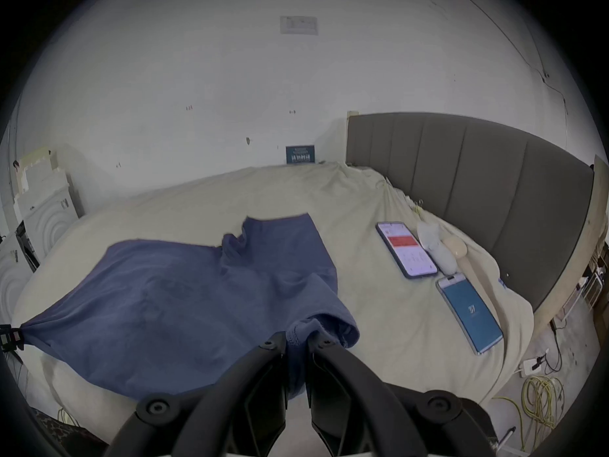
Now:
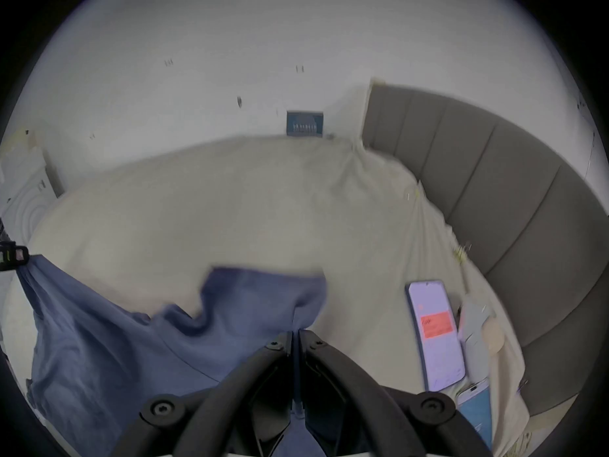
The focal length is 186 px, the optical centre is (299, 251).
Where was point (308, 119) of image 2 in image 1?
[303, 151]
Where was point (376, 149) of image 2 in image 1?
[356, 166]
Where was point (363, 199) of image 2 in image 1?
[345, 191]
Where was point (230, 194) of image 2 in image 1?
[254, 196]
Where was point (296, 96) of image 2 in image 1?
[291, 133]
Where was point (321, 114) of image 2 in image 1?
[312, 146]
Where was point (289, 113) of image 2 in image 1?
[288, 147]
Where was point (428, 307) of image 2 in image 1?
[394, 233]
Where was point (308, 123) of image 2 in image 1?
[303, 153]
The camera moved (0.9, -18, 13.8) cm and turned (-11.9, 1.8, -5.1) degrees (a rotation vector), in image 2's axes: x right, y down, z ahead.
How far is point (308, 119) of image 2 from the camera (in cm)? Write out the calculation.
Match in image 1: (303, 151)
Lens distortion: too large to triangulate
Estimated depth ~ 76.5 cm
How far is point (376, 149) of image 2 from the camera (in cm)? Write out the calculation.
Match in image 1: (356, 166)
Lens distortion: too large to triangulate
Estimated depth ~ 62.2 cm
